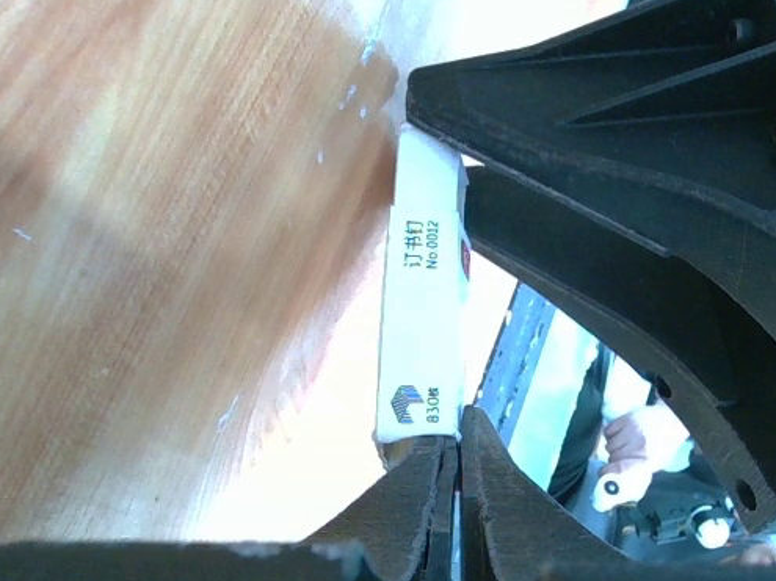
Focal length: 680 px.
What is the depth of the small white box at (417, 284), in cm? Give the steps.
Real size ~ 1.7 cm
Edge pixels: (384, 283), (465, 287)
Apparent size = sqrt((465 - 384)**2 + (287 - 283)**2) = 81 px
Distance = focal length * real size / apparent size = 680 * 1.7 / 81 = 14.3 cm
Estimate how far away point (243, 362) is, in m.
0.129
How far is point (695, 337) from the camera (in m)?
0.157
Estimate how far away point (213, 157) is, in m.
0.104
